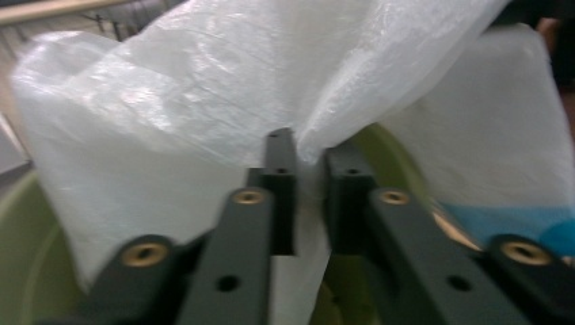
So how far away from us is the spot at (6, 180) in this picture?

Measured from the camera, the spot at (6, 180) is 142.4 centimetres away.

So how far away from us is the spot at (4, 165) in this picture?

Measured from the camera, the spot at (4, 165) is 141.4 centimetres away.

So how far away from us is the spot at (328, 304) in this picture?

Measured from the camera, the spot at (328, 304) is 28.5 centimetres away.

